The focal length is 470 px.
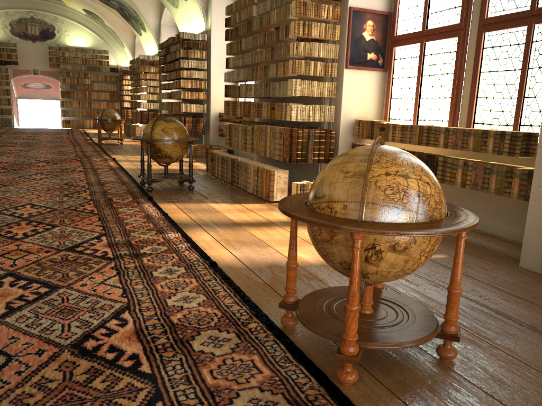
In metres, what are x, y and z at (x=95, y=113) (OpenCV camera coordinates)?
(-11.05, -6.24, 29.55)

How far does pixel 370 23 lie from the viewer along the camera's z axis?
811 cm

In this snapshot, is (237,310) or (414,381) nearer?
(414,381)

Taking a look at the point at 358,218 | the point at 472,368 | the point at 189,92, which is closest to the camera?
the point at 358,218

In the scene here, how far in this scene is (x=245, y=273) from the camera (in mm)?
4635

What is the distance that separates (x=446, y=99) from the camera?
718 centimetres

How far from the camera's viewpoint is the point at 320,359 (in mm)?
3068

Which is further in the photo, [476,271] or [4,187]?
[4,187]

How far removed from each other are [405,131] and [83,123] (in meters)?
26.1

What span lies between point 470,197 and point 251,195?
382 cm

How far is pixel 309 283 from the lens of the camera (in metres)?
4.43

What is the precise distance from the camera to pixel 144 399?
255 centimetres

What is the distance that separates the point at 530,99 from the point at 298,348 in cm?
476

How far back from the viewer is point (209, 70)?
15.1 metres

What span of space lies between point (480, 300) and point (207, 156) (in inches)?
324

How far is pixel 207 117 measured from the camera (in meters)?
15.7

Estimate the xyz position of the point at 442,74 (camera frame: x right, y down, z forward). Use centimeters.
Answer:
(264, -212, 722)

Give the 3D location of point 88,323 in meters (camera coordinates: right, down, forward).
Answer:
(-1.32, 0.81, 3.39)

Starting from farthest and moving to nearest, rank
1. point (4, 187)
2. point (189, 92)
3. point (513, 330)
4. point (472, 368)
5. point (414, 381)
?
point (189, 92)
point (4, 187)
point (513, 330)
point (472, 368)
point (414, 381)

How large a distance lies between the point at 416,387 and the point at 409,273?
68 cm

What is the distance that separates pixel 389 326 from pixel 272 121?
8.16 m

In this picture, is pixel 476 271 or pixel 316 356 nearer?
pixel 316 356

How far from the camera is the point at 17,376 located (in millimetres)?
2717
